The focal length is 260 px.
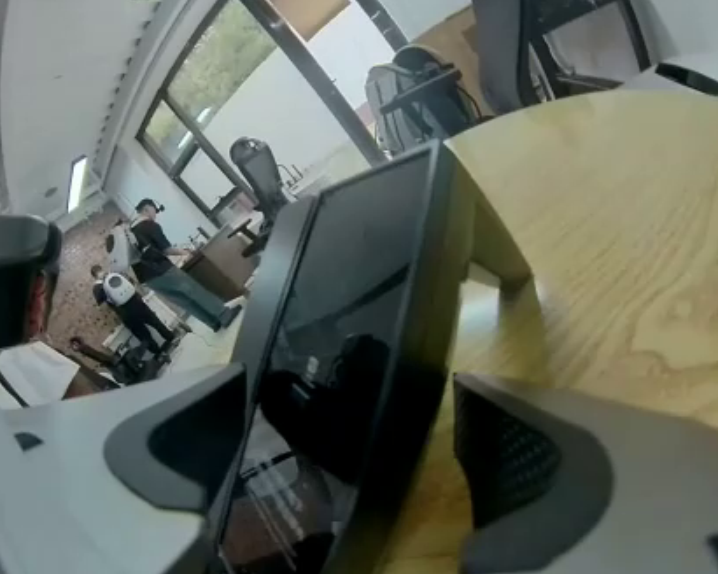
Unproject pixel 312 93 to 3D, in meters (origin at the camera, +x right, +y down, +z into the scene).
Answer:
(-0.432, -1.795, 2.018)

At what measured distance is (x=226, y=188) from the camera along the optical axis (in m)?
2.972

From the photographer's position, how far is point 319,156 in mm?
2493

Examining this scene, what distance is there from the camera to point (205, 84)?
202.5cm

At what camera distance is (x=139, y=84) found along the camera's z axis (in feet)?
5.722

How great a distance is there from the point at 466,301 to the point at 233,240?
2.593 metres

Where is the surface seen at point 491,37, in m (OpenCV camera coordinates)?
(0.437, -0.770, 0.557)

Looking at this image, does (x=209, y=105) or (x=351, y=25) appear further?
(x=209, y=105)

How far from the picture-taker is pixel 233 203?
10.255 ft

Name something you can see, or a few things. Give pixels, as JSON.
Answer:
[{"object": "telephone", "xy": [354, 310]}, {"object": "table", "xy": [696, 258]}]

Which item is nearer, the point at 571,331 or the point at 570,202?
the point at 571,331

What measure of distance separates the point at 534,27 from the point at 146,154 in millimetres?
4157

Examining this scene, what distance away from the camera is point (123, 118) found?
2.009 m

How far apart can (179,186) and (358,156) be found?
2.592 meters

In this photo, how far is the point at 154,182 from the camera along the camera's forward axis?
273.8 centimetres

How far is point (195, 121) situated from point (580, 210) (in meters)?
3.540

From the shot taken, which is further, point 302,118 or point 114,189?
point 114,189

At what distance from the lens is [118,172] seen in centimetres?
265.2
